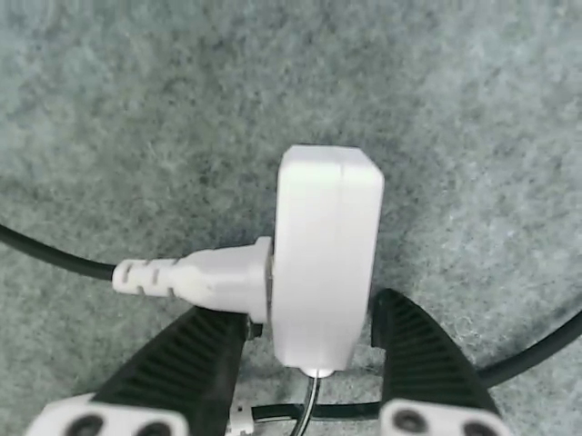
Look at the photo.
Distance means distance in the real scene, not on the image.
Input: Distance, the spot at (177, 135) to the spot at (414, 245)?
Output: approx. 0.096 m
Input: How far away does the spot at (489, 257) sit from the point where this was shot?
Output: approx. 0.158 m
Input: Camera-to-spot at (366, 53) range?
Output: approx. 0.138 m
